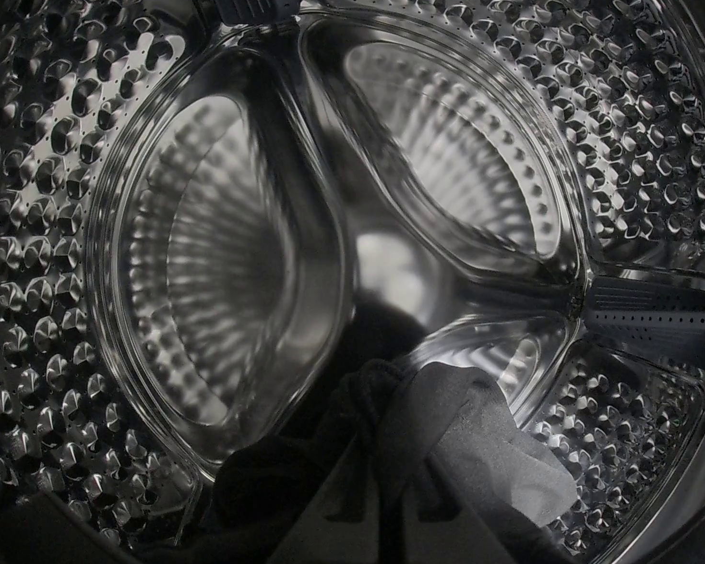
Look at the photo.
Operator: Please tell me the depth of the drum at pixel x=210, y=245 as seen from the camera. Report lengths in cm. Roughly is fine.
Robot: ~18 centimetres.
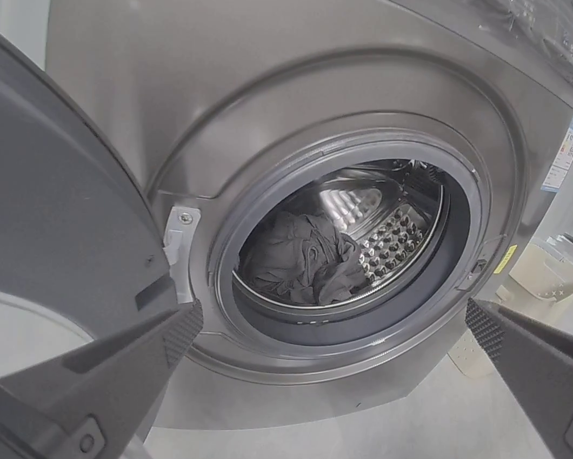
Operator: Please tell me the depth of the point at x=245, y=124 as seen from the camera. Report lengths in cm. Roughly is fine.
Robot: ~18 centimetres.
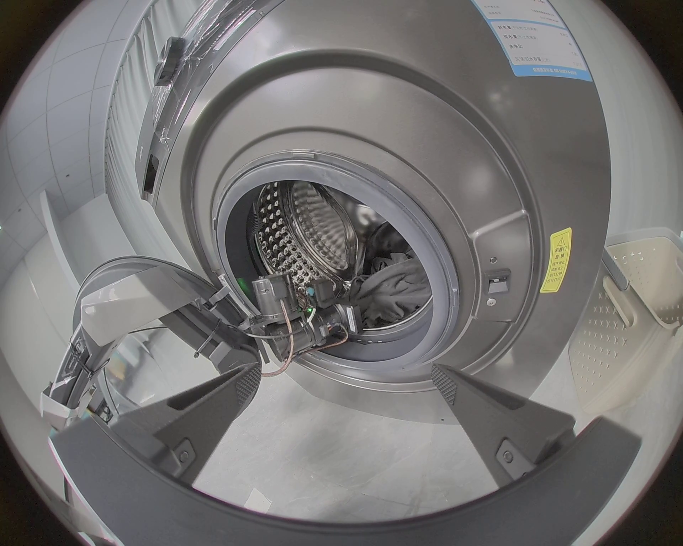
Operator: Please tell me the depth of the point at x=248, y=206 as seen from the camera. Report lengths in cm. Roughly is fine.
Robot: ~22 centimetres.
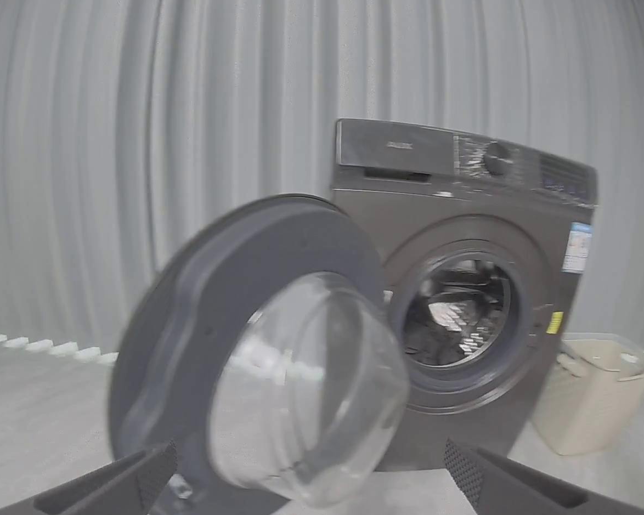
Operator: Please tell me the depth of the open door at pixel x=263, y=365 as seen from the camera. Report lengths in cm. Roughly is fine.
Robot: ~24 centimetres.
